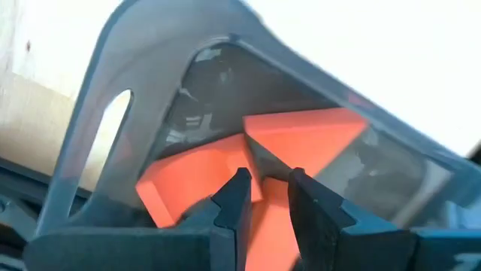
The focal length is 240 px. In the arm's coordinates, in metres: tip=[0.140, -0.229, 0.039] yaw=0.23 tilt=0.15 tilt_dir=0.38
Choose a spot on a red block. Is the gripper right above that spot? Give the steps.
Red block: at (186, 176)
Spot straight below the gripper: (249, 148)
Error right in the picture ≈ -0.037 m
Error up in the picture ≈ -0.009 m
Picture right, in the arm's axes = (cos(yaw), sin(yaw)) = (cos(0.23), sin(0.23)) = (0.974, 0.228)
Picture up, in the arm's axes = (-sin(yaw), cos(yaw)) = (-0.228, 0.974)
Move = error right × picture right + error up × picture up = -0.037 × (0.974, 0.228) + (-0.009) × (-0.228, 0.974) = (-0.034, -0.017) m
Target = tip + move = (0.140, -0.229) + (-0.034, -0.017) = (0.106, -0.246) m
Length of the move = √((-0.034)² + (-0.017)²) = 0.038 m
Lined up (within 0.02 m)? 0.038 ≥ 0.02, so no
